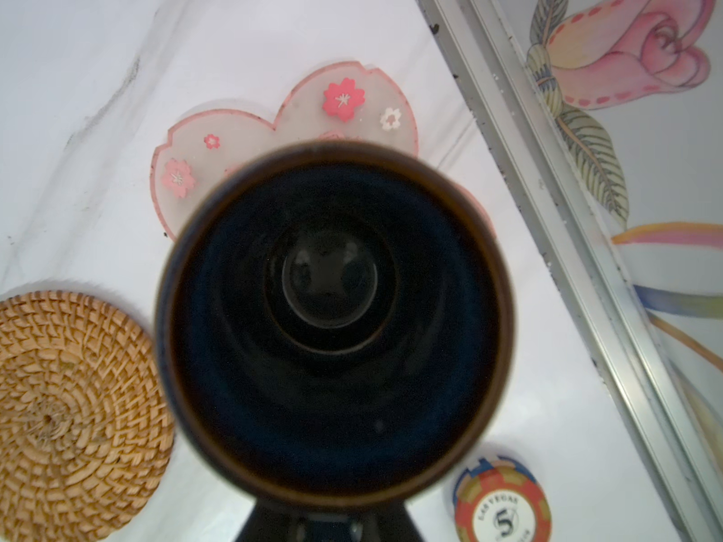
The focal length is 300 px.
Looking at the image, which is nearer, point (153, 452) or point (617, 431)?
point (153, 452)

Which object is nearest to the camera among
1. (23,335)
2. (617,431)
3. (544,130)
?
(23,335)

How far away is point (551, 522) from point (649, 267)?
0.455ft

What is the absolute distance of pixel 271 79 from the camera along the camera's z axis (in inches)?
5.15

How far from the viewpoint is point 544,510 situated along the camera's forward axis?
14.4cm

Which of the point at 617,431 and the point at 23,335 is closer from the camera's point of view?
the point at 23,335

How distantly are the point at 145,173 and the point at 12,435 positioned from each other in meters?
0.124

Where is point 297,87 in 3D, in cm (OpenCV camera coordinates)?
(-3.0, -7.8, 13.2)

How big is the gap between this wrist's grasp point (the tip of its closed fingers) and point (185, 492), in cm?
9.2

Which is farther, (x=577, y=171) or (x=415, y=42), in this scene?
(x=577, y=171)

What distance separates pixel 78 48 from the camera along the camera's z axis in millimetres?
120

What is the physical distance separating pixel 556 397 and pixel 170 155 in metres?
0.203

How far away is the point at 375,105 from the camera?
136 mm

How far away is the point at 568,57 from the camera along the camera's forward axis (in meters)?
0.171

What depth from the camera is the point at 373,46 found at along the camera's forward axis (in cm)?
13.6

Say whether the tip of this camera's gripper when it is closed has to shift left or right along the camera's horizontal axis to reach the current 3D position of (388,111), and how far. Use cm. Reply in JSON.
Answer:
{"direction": "right", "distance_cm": 2.5}

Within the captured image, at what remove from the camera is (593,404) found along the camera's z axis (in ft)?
0.506

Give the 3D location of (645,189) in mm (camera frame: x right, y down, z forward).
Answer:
(143, -40, 173)

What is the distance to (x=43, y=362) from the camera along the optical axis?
0.393 feet

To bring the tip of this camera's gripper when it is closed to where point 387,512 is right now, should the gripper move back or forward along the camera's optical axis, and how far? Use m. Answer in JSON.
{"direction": "back", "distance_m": 0.034}

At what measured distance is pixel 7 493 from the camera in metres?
0.120

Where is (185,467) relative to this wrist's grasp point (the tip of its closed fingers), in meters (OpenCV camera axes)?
(-0.068, 0.038, 0.038)

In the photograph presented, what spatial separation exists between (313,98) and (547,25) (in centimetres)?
13.8

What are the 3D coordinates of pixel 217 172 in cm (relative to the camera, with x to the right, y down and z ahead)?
(-6.6, -4.2, 12.9)

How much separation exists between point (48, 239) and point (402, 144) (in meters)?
0.167

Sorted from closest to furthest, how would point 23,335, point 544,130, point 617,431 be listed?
point 23,335
point 617,431
point 544,130

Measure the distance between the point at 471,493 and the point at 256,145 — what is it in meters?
0.170
